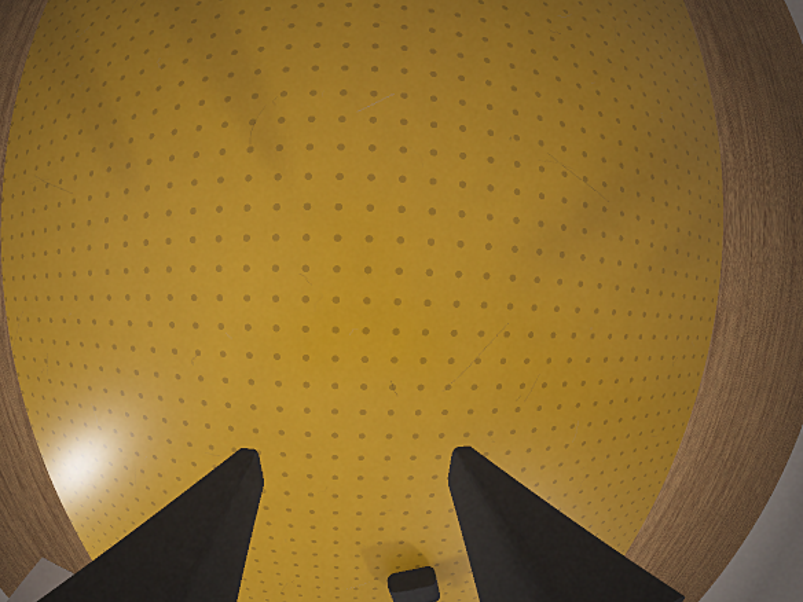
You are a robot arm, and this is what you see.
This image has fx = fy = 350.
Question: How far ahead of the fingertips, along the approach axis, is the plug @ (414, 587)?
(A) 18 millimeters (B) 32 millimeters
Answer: (B)

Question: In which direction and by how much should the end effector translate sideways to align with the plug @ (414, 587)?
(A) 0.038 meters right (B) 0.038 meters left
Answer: (A)

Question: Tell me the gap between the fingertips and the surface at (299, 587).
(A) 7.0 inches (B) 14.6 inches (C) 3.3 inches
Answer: (A)

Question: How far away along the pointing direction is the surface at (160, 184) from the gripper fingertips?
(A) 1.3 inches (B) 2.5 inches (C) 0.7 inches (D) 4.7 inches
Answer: (B)

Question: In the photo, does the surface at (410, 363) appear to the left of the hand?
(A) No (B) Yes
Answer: (A)

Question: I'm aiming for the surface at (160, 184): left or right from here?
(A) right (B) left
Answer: (B)

